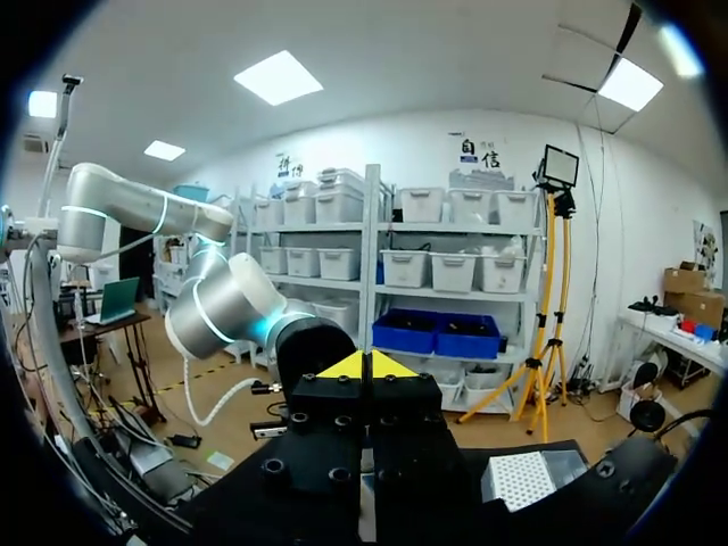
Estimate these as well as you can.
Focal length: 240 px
pixel (205, 300) z-depth (cm): 26
line length pixel (527, 242) to pixel (535, 126) (cm): 122
pixel (299, 92) distance from lens (cm): 169
